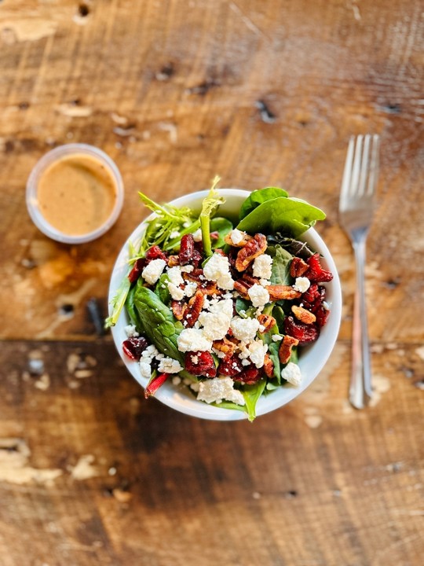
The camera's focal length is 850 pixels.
[INFO] the dried cranberry @ [301, 330] depth: 51 cm
[INFO] distance from camera to the metal fork: 61 cm
[INFO] range to the candied pecan @ [250, 251]: 50 cm
